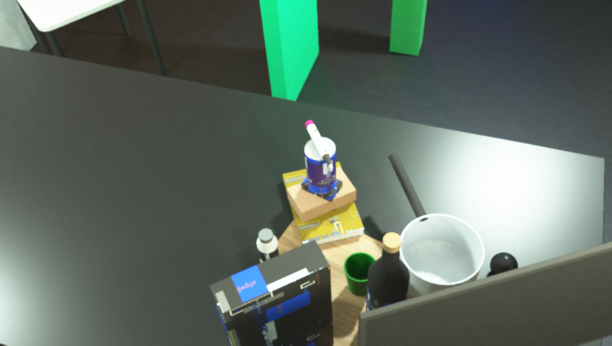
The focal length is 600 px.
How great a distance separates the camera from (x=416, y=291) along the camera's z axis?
1.230 m

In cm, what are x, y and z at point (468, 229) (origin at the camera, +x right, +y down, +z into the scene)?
(34.0, 11.9, 126.2)

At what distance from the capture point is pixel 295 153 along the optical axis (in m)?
1.538

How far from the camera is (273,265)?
38.28 inches

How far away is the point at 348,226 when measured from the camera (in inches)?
53.41

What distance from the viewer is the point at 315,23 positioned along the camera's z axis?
2637 millimetres

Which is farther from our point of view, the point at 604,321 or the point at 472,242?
the point at 472,242

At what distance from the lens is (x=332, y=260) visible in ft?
4.356

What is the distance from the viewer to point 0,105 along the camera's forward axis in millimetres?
1719

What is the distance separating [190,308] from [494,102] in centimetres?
172.3

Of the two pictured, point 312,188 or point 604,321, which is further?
point 312,188

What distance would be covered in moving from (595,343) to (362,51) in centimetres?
186.5

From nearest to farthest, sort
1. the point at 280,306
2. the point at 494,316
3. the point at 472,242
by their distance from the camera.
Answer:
1. the point at 494,316
2. the point at 280,306
3. the point at 472,242

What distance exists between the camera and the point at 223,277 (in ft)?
4.313

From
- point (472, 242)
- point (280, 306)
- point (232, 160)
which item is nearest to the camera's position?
point (280, 306)

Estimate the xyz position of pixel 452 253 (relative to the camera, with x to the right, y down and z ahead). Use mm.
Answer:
(321, 177, 1318)

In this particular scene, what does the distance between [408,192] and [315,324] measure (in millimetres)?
375

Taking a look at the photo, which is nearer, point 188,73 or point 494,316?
point 494,316

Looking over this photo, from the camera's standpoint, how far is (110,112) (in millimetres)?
1676

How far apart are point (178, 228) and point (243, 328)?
480 millimetres

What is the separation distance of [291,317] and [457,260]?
451 mm

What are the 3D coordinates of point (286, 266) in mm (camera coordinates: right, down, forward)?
(-32, 151, 970)

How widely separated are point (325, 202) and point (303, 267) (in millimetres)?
400
